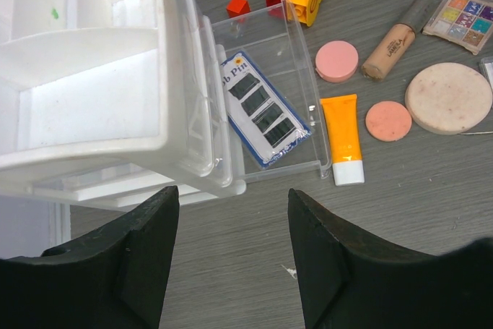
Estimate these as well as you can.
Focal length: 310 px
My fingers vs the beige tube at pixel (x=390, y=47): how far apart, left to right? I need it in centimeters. 19.2 cm to the right
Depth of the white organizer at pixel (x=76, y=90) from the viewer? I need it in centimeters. ~26.6 cm
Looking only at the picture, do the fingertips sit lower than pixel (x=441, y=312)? no
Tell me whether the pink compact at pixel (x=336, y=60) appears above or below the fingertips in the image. above
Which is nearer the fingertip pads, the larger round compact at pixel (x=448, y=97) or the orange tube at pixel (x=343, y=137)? the orange tube
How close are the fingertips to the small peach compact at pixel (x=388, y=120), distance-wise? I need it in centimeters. ~31.2 cm
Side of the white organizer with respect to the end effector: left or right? left
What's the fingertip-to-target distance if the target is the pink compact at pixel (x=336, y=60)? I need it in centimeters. ~33.1 cm
